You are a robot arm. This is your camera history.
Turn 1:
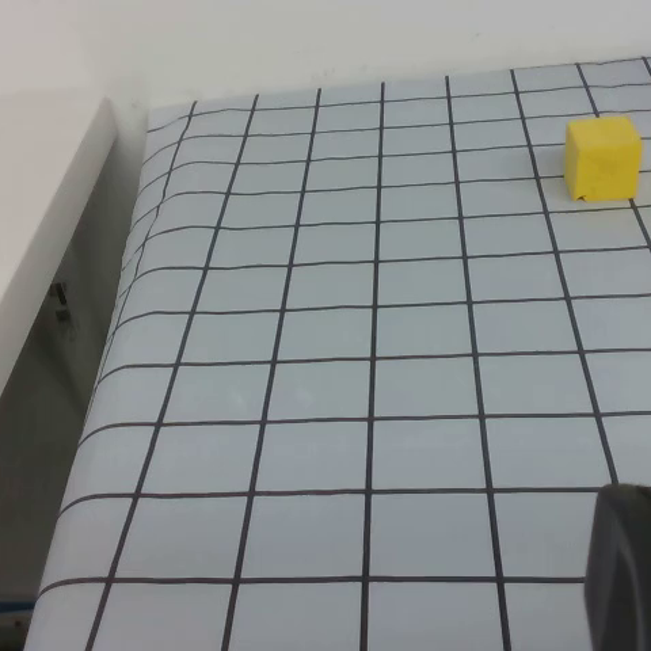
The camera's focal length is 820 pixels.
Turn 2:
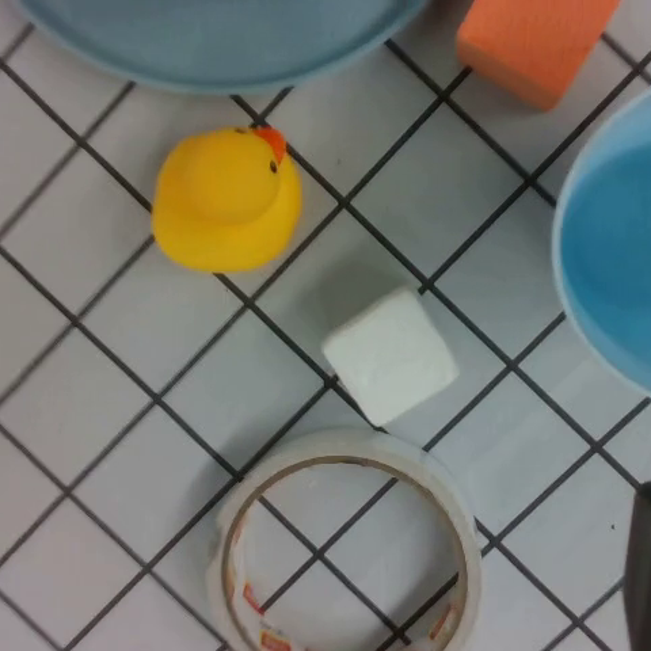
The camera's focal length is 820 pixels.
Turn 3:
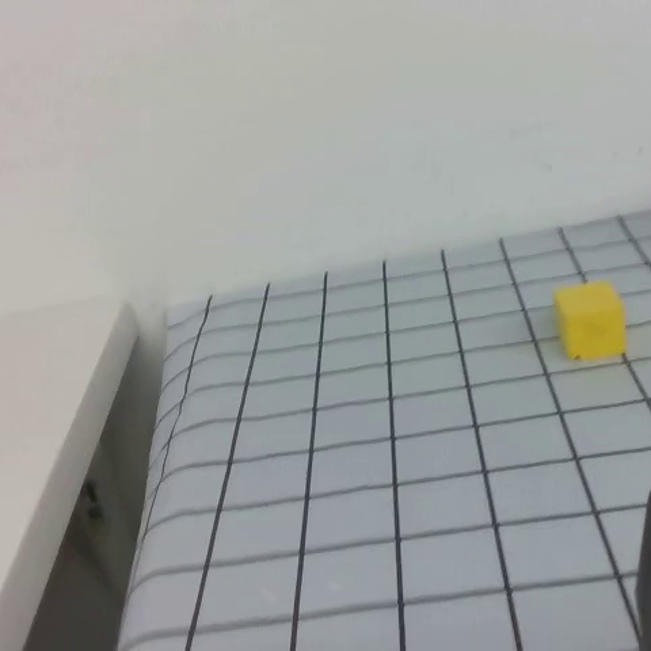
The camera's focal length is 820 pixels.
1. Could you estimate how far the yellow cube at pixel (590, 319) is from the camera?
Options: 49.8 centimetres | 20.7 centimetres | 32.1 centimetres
49.8 centimetres
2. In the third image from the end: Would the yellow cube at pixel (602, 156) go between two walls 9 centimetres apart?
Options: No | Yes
Yes
